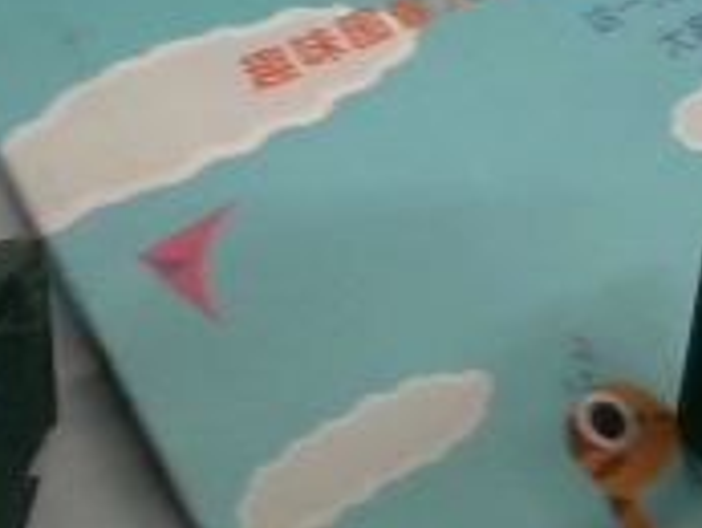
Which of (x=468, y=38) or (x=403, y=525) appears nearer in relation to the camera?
(x=403, y=525)

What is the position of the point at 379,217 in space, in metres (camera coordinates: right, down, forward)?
(0.004, -0.007, 0.138)

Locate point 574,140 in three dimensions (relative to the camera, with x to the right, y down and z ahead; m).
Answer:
(0.039, -0.022, 0.158)

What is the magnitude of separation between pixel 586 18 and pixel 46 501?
13.0 cm

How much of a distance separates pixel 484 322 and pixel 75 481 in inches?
2.40

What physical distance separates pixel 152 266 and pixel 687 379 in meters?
0.072

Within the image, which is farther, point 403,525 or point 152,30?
point 152,30

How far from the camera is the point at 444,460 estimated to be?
11.4cm

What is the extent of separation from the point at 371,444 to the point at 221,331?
2.5 cm

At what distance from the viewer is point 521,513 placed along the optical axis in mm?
112

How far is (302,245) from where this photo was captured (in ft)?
0.432

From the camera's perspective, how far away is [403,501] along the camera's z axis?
10.9 cm

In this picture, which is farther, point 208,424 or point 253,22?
point 253,22

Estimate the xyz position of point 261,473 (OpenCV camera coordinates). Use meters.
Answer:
(-0.011, 0.025, 0.107)

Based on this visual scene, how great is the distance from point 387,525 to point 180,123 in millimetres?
72

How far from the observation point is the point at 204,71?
150 millimetres

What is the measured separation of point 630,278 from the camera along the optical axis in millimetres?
141

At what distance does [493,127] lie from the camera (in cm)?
15.6

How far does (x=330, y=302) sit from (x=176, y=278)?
0.072 feet

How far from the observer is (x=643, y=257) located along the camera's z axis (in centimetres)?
14.5

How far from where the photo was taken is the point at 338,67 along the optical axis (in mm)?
157
